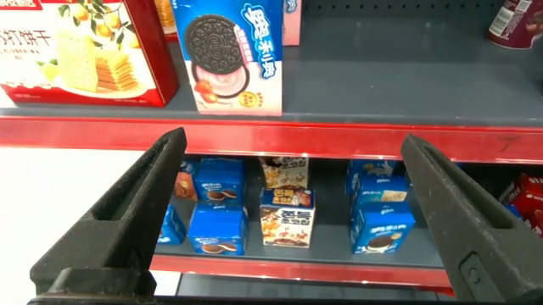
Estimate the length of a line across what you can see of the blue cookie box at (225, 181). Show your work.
True size ~ 11.5 cm
Edges: (194, 181), (244, 181)
Size in the image = 244 - 194 = 50 px
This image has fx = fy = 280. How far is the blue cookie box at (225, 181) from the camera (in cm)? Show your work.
Distance from the camera = focal length * true size / size in the image = 280 * 11.5 / 50 = 64.4 cm
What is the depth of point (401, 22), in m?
0.415
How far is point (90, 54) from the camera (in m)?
0.196
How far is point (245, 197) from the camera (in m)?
0.691
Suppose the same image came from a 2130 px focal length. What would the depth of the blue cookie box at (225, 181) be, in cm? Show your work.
Distance from the camera = focal length * true size / size in the image = 2130 * 11.5 / 50 = 489.9 cm
